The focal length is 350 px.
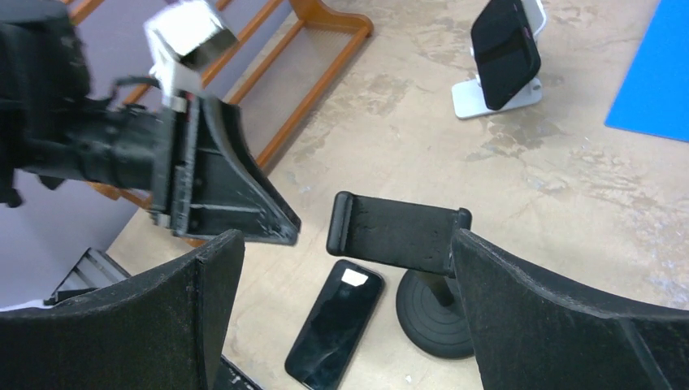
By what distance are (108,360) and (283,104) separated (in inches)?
24.08

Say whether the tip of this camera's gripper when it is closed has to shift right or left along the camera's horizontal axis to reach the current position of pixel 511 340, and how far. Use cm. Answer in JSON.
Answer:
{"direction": "right", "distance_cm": 4.5}

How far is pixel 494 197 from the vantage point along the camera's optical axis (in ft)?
1.377

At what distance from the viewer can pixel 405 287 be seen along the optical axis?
0.391 meters

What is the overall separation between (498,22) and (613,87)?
0.548 feet

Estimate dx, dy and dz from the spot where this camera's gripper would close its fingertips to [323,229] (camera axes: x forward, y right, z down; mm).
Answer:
(337, -36, 24)

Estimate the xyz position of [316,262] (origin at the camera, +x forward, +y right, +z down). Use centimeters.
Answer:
(46.6, -4.6, 8.0)

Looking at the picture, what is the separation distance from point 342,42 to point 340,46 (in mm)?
10

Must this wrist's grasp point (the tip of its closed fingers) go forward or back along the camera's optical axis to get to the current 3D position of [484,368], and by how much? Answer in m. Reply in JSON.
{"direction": "back", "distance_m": 0.036}

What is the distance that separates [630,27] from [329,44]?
0.470m

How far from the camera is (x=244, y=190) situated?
9.94 inches

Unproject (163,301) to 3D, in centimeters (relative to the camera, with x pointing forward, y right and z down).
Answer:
(8.6, -4.6, 2.5)

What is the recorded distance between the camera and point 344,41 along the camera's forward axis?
2.167 ft

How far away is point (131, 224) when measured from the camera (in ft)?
2.131

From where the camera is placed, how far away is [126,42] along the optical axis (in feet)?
1.876

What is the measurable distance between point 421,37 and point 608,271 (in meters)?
0.456

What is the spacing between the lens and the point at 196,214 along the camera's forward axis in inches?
9.71

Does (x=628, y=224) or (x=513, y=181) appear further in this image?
(x=513, y=181)

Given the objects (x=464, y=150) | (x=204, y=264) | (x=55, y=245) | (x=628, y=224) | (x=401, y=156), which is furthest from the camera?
(x=55, y=245)

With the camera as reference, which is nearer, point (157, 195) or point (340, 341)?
point (157, 195)

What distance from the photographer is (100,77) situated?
56.0cm

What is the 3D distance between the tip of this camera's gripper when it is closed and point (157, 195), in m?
0.153

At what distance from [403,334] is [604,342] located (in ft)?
1.129

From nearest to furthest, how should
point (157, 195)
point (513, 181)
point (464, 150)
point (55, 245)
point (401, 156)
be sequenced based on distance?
point (157, 195)
point (513, 181)
point (464, 150)
point (401, 156)
point (55, 245)

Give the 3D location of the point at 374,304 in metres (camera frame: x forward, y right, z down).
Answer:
(0.406, 0.027, 0.119)

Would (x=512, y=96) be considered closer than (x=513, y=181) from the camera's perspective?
Yes

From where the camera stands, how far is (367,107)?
22.38 inches
